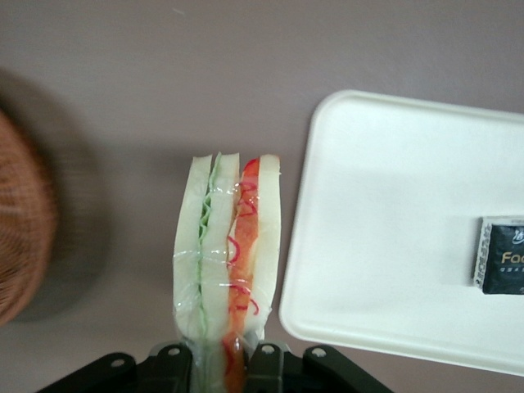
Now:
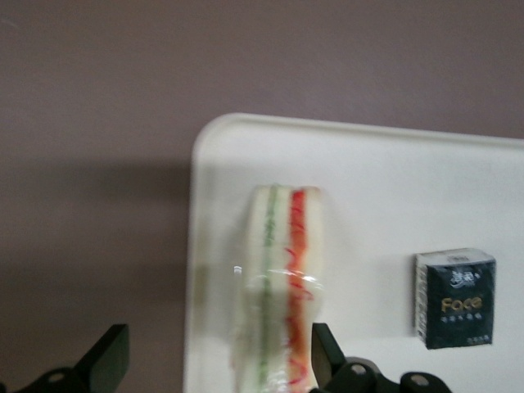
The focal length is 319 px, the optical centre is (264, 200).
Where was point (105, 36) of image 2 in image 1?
[250, 23]
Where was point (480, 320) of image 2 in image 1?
out of view
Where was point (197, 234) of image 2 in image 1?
[305, 187]
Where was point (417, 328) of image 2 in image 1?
[476, 278]
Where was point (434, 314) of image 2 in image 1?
[493, 264]
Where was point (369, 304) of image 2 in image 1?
[437, 255]
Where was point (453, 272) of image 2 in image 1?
[516, 231]
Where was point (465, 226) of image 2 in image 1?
out of view
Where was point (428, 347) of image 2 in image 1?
[485, 292]
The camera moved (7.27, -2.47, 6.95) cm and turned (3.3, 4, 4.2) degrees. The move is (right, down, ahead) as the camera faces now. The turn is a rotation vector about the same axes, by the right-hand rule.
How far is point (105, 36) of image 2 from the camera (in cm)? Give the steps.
Match in image 1: (250, 23)
Lens distortion: small
Without the rotation = (250, 23) rotated by (-3.3, -4, -4.2) degrees = (216, 47)
Shift in x = 216 - 105 = 111 px
Pixels from centre = 216 - 264 = -48 px
Depth = (focal length * move right - pixels from centre * move ahead) / shift = (319 * 7.27 - (-48) * 6.95) / 111 = (2319.13 - (-333.6)) / 111 = 2652.73 / 111 = 23.9 cm
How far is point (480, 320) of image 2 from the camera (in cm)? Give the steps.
Match in image 1: out of view, so can't triangulate
Depth ~ 24.8 cm
